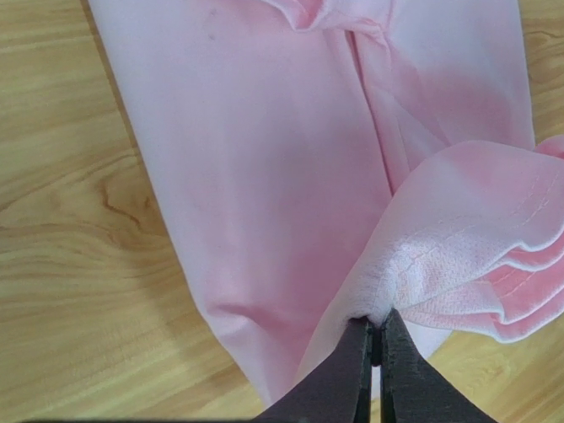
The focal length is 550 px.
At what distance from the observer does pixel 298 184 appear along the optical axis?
276 millimetres

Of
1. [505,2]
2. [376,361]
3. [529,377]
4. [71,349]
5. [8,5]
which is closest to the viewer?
[376,361]

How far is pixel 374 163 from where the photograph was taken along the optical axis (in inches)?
11.49

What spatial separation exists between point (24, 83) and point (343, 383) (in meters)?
0.188

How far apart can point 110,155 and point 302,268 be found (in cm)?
10.4

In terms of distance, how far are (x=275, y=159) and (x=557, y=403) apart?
0.303m

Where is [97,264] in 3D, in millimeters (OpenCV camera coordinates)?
(-76, 23, 246)

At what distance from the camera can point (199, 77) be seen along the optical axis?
0.823 feet

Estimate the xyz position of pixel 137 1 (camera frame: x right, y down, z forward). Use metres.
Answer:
(-0.055, -0.083, 0.236)

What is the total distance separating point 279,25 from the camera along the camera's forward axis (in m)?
0.261

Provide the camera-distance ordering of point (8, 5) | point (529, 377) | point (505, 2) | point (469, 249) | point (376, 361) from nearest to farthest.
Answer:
point (376, 361)
point (469, 249)
point (8, 5)
point (505, 2)
point (529, 377)

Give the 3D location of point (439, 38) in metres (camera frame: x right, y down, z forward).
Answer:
(0.087, -0.095, 0.296)

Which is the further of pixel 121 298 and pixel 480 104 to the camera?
pixel 480 104

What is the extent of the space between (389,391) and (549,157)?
12.1 centimetres

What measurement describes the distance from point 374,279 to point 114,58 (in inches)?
6.11

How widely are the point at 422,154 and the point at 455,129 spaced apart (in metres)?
0.028

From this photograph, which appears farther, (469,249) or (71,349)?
(71,349)

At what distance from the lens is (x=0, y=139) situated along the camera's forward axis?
0.743ft

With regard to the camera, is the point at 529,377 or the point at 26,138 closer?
the point at 26,138

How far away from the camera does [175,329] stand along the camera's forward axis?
0.263 metres

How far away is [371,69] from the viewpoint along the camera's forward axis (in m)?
0.282

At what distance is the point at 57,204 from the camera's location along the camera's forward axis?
23.7 centimetres

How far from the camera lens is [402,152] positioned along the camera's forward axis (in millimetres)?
297
